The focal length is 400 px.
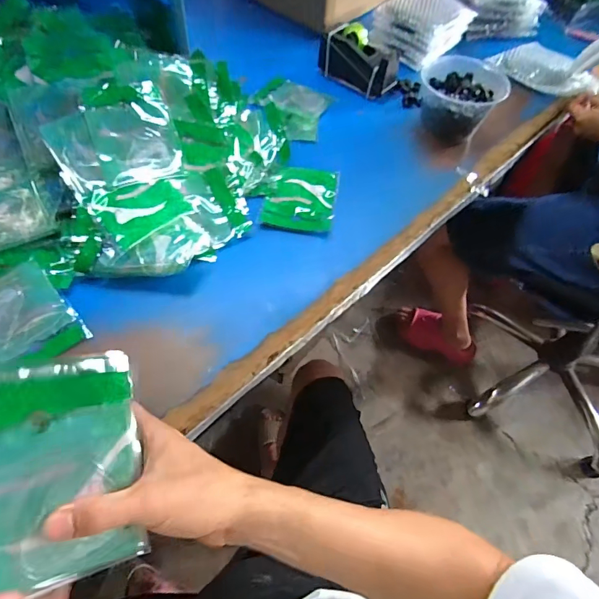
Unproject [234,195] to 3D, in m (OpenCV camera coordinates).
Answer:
(-0.090, -0.144, 0.552)

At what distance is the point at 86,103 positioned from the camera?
1.647ft

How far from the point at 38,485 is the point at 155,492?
0.073 meters

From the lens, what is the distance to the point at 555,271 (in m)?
0.789

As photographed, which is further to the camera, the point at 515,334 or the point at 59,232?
the point at 515,334

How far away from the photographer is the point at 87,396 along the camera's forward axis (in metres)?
0.267

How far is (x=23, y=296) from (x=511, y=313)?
4.097ft

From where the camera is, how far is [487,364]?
4.283 feet

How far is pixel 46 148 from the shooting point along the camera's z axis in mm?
494

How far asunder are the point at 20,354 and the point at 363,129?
647 mm

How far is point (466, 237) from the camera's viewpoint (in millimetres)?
974

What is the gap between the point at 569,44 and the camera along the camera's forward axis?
38.24 inches

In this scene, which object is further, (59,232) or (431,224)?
(431,224)

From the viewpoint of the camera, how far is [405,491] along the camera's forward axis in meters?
1.087

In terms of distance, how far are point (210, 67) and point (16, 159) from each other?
11.21 inches

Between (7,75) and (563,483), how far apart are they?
146.2 centimetres

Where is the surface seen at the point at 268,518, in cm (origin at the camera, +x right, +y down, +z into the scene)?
(-2.3, 16.2, 29.6)

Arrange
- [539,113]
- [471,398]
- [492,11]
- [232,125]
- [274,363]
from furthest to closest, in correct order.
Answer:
[471,398] > [492,11] > [539,113] > [232,125] > [274,363]

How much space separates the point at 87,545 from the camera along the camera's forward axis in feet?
0.889

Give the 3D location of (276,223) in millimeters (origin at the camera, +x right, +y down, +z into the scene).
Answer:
(-32, -107, 563)

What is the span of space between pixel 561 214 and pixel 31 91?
0.928m

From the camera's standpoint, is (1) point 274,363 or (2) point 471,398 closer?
(1) point 274,363

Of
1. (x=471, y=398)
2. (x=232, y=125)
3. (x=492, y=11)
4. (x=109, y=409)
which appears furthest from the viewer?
(x=471, y=398)
